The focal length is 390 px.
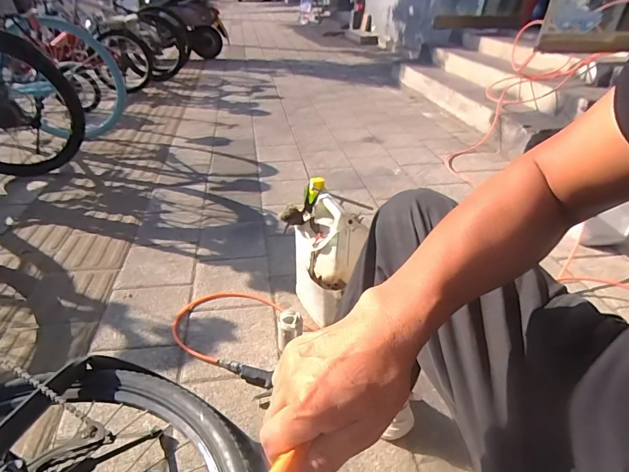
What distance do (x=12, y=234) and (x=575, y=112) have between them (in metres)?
2.884

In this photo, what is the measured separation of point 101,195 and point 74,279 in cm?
64.2

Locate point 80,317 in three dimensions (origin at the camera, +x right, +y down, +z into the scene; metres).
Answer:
(-0.662, 0.230, 1.042)

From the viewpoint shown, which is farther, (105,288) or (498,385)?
(105,288)

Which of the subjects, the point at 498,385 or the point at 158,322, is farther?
the point at 158,322

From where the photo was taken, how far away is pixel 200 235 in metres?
1.376

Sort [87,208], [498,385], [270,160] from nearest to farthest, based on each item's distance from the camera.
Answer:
[498,385], [87,208], [270,160]

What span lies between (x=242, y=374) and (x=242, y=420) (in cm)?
10.8

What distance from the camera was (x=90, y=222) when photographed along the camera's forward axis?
1.489 meters

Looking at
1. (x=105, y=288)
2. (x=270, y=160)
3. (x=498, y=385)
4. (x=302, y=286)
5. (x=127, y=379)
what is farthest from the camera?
(x=270, y=160)

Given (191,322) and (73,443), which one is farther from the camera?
(191,322)

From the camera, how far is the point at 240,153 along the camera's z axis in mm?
2105

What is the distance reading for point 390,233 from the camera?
1.820 ft

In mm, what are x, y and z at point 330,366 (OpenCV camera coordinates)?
(11, 96, 283)

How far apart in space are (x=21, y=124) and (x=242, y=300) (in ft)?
5.805

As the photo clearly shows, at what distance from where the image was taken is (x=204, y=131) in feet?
8.030

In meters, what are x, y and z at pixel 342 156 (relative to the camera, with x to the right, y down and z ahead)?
(0.145, -0.424, 2.105)

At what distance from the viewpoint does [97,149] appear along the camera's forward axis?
7.500ft

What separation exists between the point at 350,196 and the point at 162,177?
2.990 feet

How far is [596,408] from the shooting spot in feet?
0.950

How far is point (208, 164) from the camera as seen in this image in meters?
1.944

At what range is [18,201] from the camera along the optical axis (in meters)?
1.757

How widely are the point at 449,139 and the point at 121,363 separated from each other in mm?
2371
